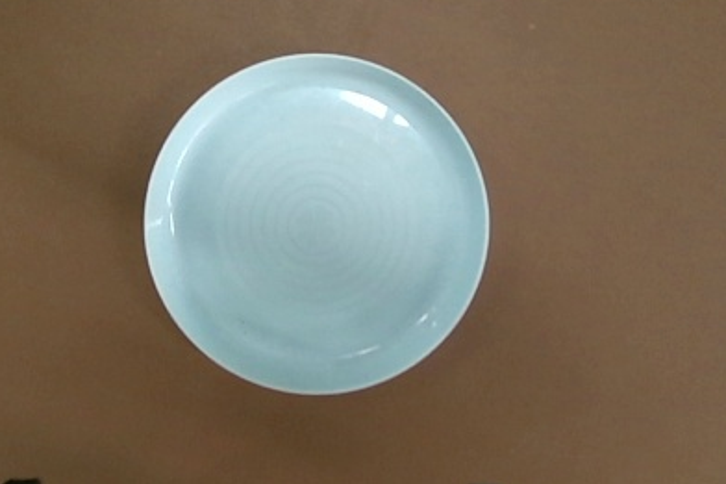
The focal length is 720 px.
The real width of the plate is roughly 18 cm.
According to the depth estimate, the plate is 39 cm from the camera.
